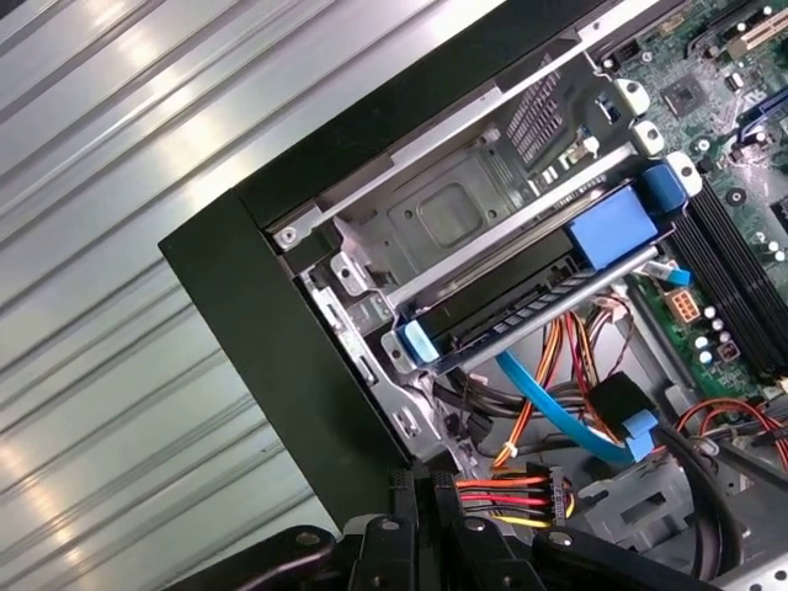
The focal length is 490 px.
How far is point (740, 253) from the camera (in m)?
0.300
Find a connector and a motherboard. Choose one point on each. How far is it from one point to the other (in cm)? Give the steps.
Connector: pixel (682, 304), depth ≈ 29.9 cm
Motherboard: pixel (709, 64), depth ≈ 30.2 cm
Gap across the image ≈ 15.2 cm
Depth gap = 30.2 - 29.9 = 0.3 cm
Straight-line distance = √(gap across the image² + depth gap²) = √(15.2² + 0.3²) = 15.2 cm
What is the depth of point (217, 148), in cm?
34.8
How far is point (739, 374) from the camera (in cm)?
30.8
